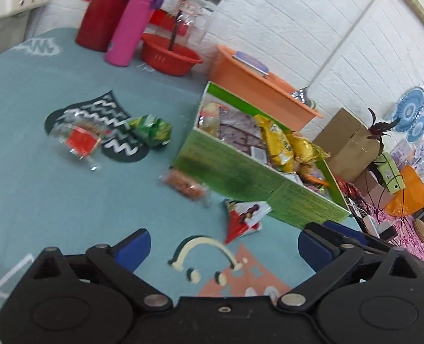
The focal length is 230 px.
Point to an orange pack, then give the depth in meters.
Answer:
(185, 185), 0.266 meters

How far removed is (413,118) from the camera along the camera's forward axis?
0.939 m

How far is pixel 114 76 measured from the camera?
0.405 metres

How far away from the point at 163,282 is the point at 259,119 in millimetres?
292

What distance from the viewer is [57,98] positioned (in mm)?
273

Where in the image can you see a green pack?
(151, 128)

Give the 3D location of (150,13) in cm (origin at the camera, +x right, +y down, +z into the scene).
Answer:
(-13.2, -33.0, 39.0)

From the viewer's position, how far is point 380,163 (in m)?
0.922

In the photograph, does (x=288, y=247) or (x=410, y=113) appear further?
(x=410, y=113)

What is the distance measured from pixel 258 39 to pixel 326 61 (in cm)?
28.1

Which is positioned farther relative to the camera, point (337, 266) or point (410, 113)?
point (410, 113)

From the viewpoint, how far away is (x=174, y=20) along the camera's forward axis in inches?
20.13

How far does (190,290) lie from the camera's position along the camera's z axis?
187 millimetres

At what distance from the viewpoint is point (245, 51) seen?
669 millimetres

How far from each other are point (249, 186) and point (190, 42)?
511 mm

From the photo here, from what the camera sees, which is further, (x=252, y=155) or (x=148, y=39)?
(x=148, y=39)

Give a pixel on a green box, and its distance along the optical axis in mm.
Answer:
[250, 178], 286 mm

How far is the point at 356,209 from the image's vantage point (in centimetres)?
78.5

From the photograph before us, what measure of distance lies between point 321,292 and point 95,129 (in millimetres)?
239

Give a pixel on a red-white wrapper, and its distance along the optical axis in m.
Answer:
[245, 216], 0.250 m

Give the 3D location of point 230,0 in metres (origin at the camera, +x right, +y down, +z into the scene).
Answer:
(0.045, -0.504, 0.543)
